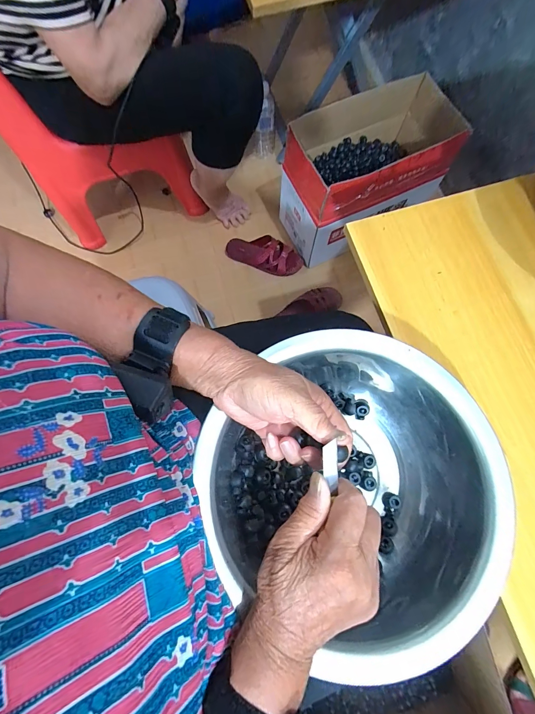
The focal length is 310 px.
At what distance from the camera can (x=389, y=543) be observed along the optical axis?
34.2 centimetres

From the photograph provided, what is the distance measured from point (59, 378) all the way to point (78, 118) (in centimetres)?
71.1

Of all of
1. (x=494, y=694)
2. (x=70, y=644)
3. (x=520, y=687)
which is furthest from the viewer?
(x=520, y=687)

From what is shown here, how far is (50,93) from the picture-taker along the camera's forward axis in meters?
0.578

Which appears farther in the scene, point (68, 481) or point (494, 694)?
point (494, 694)

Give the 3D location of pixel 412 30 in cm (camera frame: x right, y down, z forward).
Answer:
(47.6, -107.3, 101.6)

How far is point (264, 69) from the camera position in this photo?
3.318ft

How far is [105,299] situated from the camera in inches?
9.94

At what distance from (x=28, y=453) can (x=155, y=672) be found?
0.125m

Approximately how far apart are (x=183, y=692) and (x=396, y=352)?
0.992ft

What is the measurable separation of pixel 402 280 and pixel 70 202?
2.922 feet

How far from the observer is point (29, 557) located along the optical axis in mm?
135

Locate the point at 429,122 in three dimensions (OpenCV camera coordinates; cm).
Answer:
(42.3, -61.0, 80.5)

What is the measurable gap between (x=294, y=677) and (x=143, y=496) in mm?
163

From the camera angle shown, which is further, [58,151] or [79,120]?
[58,151]

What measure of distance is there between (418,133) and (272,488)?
3.251ft

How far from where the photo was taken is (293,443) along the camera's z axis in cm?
27.1

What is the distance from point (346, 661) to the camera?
250 millimetres

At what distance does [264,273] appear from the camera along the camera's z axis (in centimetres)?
94.0

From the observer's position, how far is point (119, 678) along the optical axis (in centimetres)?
13.7

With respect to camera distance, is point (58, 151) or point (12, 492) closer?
point (12, 492)

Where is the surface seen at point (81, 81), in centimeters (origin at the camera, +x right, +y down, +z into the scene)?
(-31.0, -46.0, 51.5)

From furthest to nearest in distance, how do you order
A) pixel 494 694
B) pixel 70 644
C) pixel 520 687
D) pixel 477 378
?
pixel 520 687 > pixel 494 694 > pixel 477 378 > pixel 70 644
